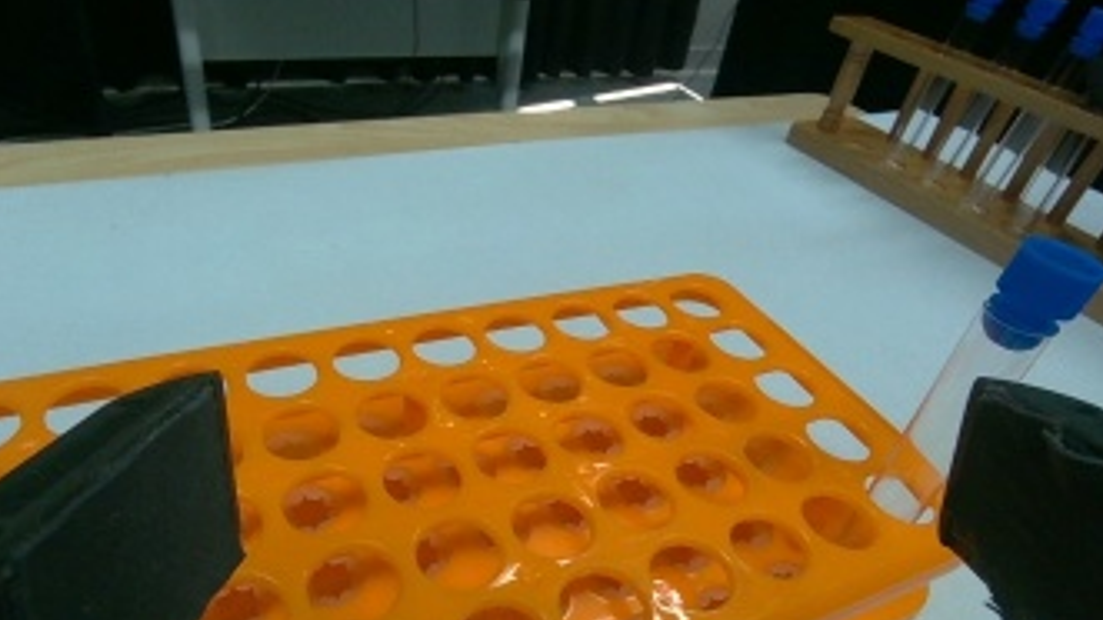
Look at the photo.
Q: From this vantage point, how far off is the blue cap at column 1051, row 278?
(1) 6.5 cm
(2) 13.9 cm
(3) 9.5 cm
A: 2
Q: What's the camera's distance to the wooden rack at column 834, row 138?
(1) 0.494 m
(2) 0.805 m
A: 1
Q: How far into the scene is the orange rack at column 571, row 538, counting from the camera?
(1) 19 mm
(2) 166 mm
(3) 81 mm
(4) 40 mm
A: 2
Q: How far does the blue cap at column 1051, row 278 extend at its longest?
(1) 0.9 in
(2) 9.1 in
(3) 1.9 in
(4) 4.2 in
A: 1
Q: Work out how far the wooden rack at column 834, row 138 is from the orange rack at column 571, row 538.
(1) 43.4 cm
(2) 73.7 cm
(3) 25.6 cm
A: 1
